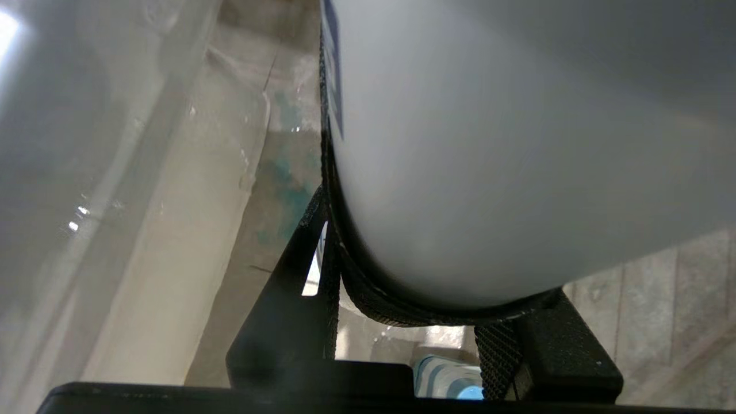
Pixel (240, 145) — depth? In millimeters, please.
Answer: Pixel (240, 145) appears at a camera distance of 469 millimeters.
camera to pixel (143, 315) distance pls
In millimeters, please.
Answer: From where the picture was taken, pixel (143, 315) is about 391 millimeters away.
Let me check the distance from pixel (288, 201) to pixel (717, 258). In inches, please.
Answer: Measured point to point, pixel (288, 201) and pixel (717, 258) are 23.8 inches apart.
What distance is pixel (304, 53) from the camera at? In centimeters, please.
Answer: Looking through the camera, pixel (304, 53) is about 51.0 centimeters away.
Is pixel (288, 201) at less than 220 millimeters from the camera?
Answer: No.
